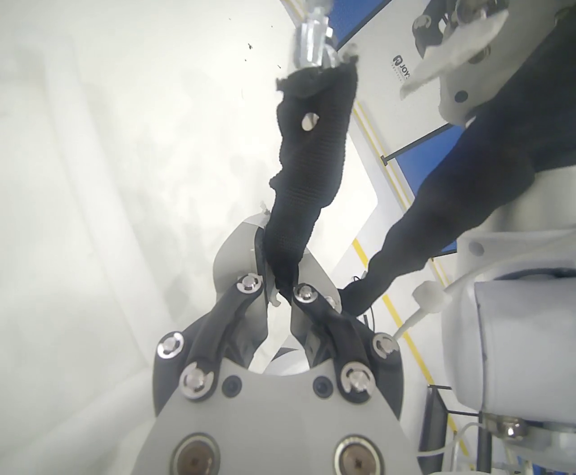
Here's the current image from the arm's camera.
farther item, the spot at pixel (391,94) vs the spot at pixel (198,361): the spot at pixel (391,94)
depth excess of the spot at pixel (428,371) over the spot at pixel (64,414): 193 cm
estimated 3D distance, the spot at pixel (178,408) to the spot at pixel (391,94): 296 cm
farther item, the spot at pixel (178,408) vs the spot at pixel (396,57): the spot at pixel (396,57)
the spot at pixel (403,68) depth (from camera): 206 cm
